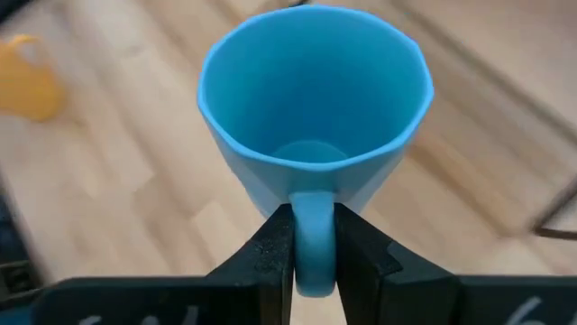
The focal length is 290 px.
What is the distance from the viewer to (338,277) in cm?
9.3

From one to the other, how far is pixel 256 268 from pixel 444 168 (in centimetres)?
32.3

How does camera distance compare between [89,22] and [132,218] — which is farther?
[89,22]

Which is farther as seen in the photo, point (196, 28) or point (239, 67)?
point (196, 28)

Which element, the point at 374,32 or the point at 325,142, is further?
the point at 325,142

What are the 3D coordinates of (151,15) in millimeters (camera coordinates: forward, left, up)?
(452, 211, 234)

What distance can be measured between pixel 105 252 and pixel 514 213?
0.483 metres

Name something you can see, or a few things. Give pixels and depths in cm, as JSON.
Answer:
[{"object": "light blue mug", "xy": [310, 117], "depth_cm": 17.7}]

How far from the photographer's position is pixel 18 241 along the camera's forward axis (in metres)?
0.391

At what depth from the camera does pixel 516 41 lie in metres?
0.343

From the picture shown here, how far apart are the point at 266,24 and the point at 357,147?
85mm

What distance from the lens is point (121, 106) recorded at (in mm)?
422

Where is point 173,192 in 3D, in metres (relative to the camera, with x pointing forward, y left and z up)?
(0.376, 0.145, -0.035)

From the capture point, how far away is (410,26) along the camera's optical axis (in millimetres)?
371

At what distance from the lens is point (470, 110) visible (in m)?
0.335

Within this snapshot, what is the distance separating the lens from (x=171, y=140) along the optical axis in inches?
15.53

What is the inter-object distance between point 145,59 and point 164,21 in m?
0.067

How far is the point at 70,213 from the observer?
1.300 feet
